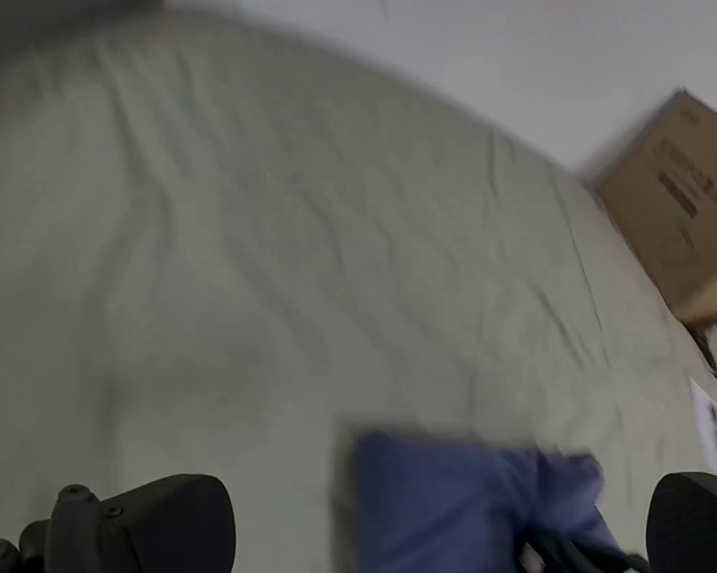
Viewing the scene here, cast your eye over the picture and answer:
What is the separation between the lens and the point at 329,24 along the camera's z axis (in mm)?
859

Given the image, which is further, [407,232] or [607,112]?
[607,112]

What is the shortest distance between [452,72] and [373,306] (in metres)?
0.885

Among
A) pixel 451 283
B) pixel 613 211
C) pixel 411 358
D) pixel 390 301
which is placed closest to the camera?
pixel 411 358

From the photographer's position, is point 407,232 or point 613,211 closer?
point 407,232

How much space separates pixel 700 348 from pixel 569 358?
0.662m

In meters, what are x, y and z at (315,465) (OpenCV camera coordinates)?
(-0.030, 0.109, 0.218)

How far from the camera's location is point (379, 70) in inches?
31.77

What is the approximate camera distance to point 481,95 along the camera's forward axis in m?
0.954

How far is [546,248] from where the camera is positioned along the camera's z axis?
548 mm

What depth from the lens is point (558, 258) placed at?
54.7 centimetres

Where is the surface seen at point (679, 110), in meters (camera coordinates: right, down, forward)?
(0.960, -0.574, 0.792)

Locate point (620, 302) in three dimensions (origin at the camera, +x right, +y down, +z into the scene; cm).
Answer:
(46.6, 2.8, 56.5)

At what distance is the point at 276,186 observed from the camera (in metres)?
0.374

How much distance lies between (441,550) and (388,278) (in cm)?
23.6

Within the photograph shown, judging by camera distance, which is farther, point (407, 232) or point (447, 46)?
point (447, 46)

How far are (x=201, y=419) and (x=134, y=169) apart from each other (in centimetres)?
23.9

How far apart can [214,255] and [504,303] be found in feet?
0.999

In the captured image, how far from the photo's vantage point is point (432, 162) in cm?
56.5

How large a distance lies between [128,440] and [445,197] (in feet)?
1.513

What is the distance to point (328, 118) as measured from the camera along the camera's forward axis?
0.524m

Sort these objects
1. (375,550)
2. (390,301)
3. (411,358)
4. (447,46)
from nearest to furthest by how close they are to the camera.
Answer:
(375,550), (411,358), (390,301), (447,46)

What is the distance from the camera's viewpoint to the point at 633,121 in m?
0.904
